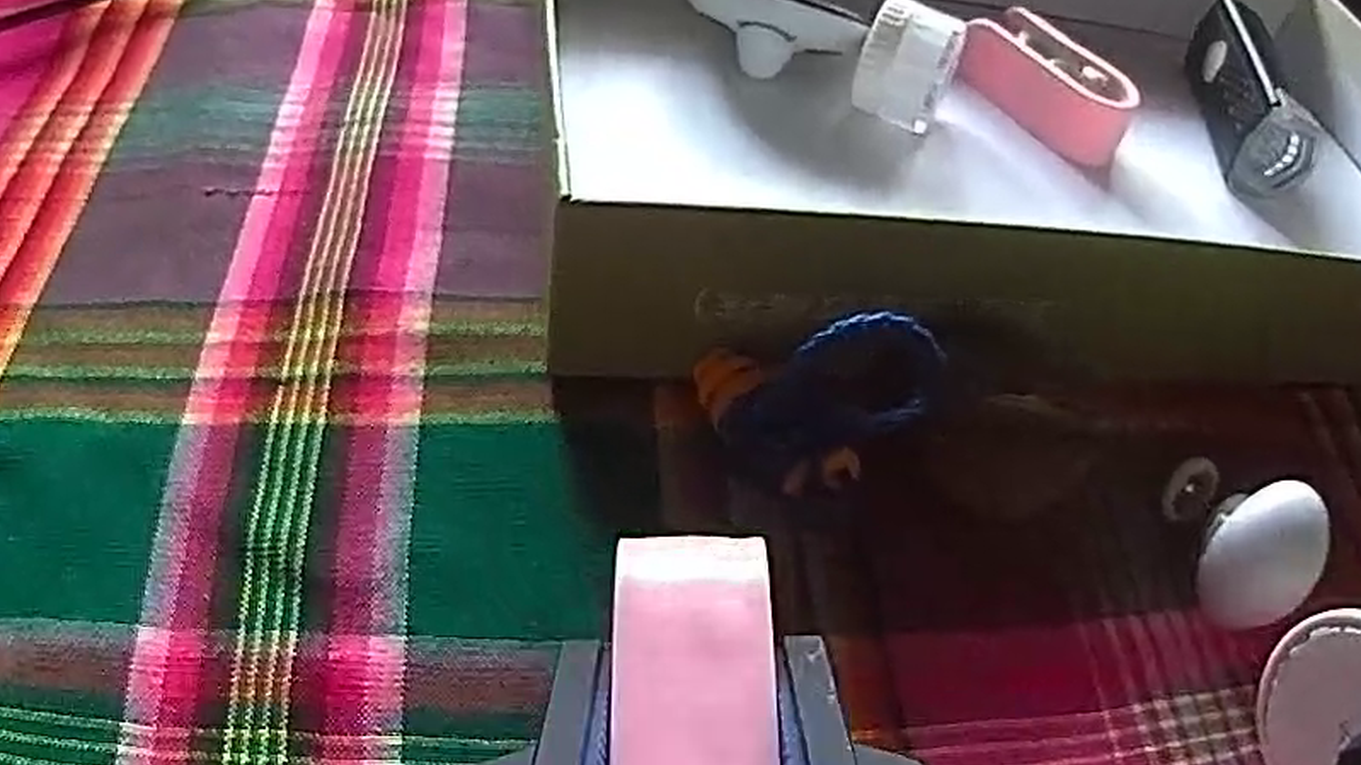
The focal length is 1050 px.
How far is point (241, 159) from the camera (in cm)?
19.5
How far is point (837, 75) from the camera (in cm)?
23.8
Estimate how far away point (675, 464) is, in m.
0.161
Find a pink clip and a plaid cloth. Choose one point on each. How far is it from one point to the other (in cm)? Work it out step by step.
Pink clip: pixel (692, 602), depth ≈ 11.4 cm
Plaid cloth: pixel (50, 494), depth ≈ 14.0 cm
Gap across the image ≈ 9.8 cm
Depth gap = 14.0 - 11.4 = 2.6 cm
Distance = sqrt(gap across the image^2 + depth gap^2) = sqrt(9.8^2 + 2.6^2) = 10.1 cm
